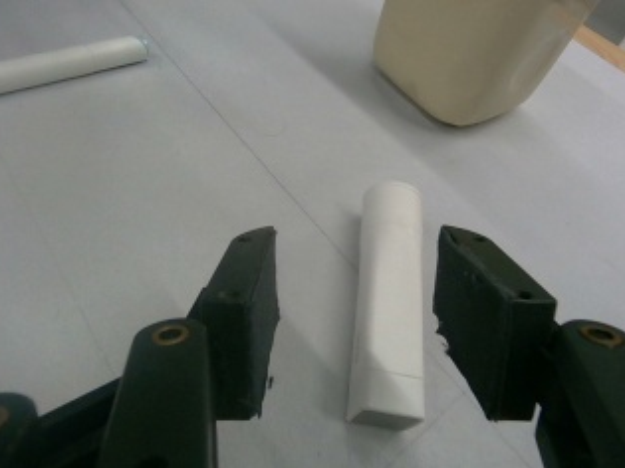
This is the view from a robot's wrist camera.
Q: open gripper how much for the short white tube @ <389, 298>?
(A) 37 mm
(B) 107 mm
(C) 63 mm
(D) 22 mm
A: (D) 22 mm
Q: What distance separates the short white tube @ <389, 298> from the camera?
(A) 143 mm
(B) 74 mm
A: (A) 143 mm
